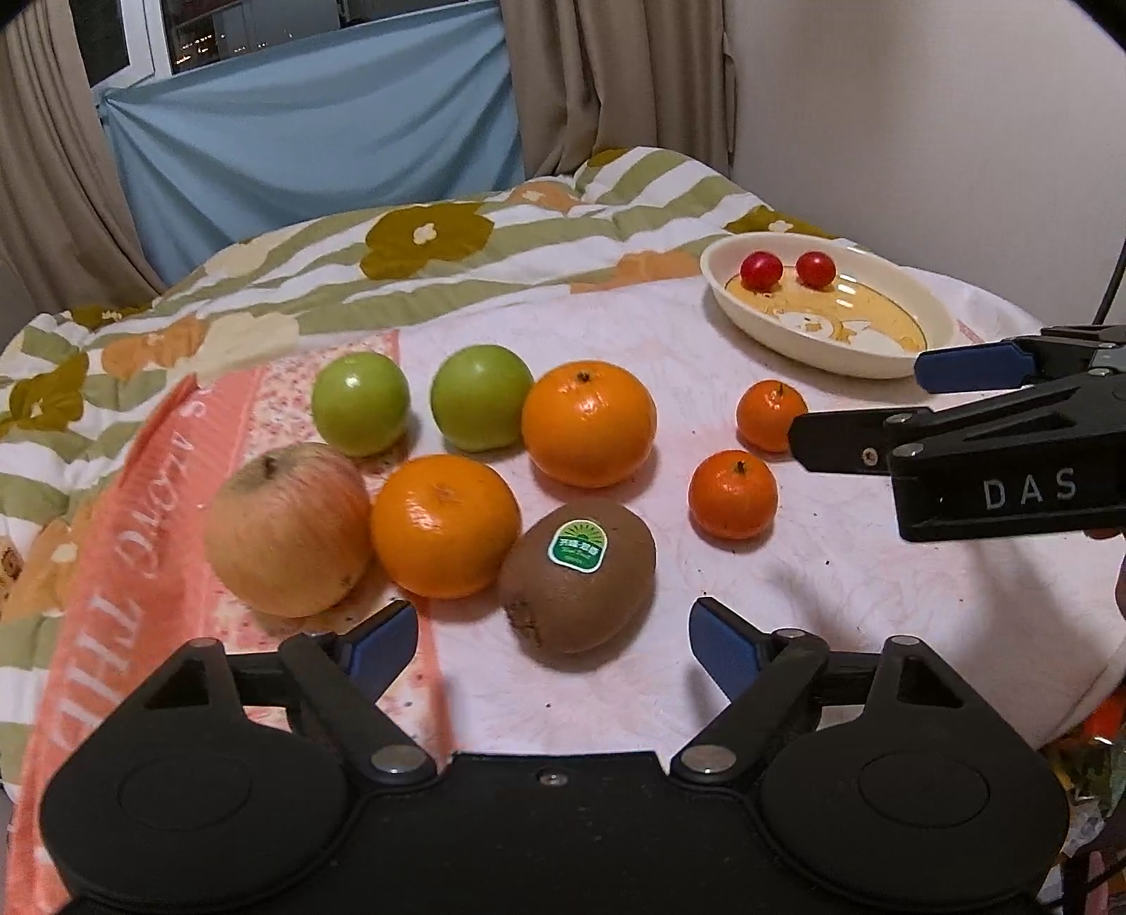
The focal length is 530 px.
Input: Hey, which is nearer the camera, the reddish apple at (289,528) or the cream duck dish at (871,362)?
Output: The reddish apple
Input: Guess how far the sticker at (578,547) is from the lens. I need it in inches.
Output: 6.8 inches
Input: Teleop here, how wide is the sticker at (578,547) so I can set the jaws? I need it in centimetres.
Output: 1.8 centimetres
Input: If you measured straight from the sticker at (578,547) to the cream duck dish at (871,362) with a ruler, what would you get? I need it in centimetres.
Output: 21.6 centimetres
